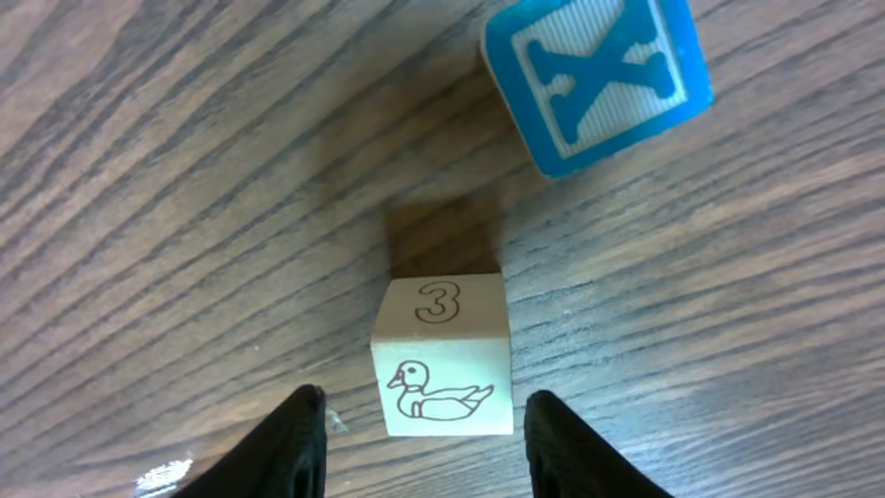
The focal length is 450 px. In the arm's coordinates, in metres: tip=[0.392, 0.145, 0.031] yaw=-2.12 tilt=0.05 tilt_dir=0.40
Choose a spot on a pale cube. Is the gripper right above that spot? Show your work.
Pale cube: at (440, 352)
Going straight down, the gripper lands at: (439, 391)
Error right in the image ≈ 0.000 m
Error up in the image ≈ 0.011 m
Image right, in the arm's axes = (cos(yaw), sin(yaw)) = (cos(-2.12), sin(-2.12)) = (-0.522, -0.853)
Image up, in the arm's axes = (-sin(yaw), cos(yaw)) = (0.853, -0.522)
Move = error right · image right + error up · image up = 0.000 · (-0.522, -0.853) + 0.011 · (0.853, -0.522) = (0.009, -0.006) m
New position = tip + move = (0.392, 0.145) + (0.009, -0.006) = (0.401, 0.139) m
Distance to move = √(0.009² + (-0.006)²) = 0.011 m
Lined up (within 0.02 m)? 0.011 < 0.02, so yes
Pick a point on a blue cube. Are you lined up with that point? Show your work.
Blue cube: at (598, 75)
Going straight down, the gripper lands at: (439, 391)
Error right in the image ≈ 0.026 m
Error up in the image ≈ 0.066 m
Image right, in the arm's axes = (cos(yaw), sin(yaw)) = (cos(-2.12), sin(-2.12)) = (-0.522, -0.853)
Image up, in the arm's axes = (-sin(yaw), cos(yaw)) = (0.853, -0.522)
Move = error right · image right + error up · image up = 0.026 · (-0.522, -0.853) + 0.066 · (0.853, -0.522) = (0.043, -0.057) m
New position = tip + move = (0.392, 0.145) + (0.043, -0.057) = (0.435, 0.088) m
Distance to move = √(0.043² + (-0.057)²) = 0.071 m
Lined up (within 0.02 m)? 0.071 ≥ 0.02, so no
